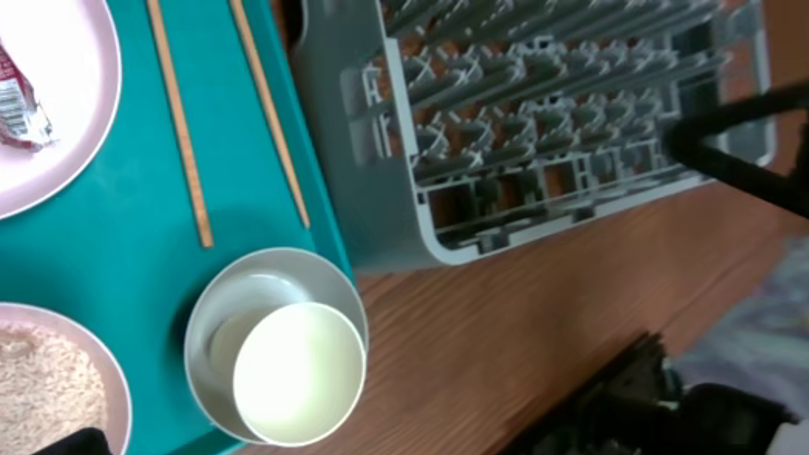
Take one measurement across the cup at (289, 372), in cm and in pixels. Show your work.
Actual span ≈ 7.8 cm
Endpoints: (279, 309), (302, 444)
Span in pixels = √((302 - 279)² + (444 - 309)²) = 137 px
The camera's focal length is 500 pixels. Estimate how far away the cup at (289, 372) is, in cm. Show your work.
Distance from the camera = focal length × actual span / span in pixels = 500 × 7.8 / 137 = 28.5 cm
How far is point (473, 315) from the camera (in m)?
0.450
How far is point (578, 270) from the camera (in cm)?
52.4
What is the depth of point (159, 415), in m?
0.313
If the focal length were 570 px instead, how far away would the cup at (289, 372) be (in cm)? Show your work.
Distance from the camera = focal length × actual span / span in pixels = 570 × 7.8 / 137 = 32.5 cm
